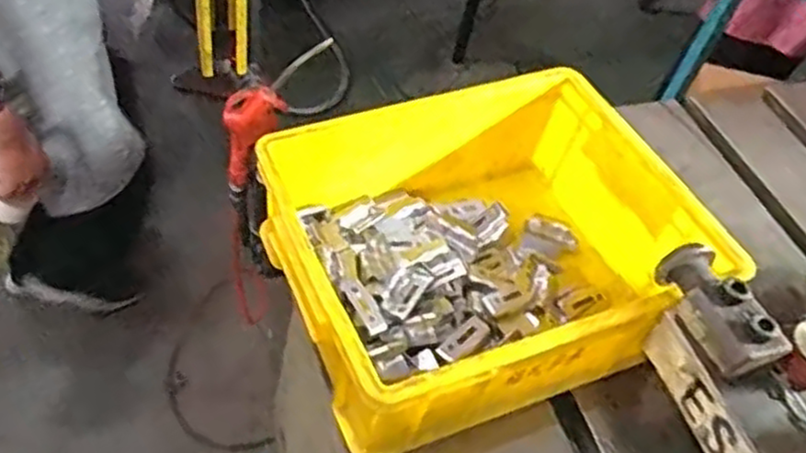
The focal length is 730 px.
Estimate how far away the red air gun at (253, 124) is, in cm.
79.0
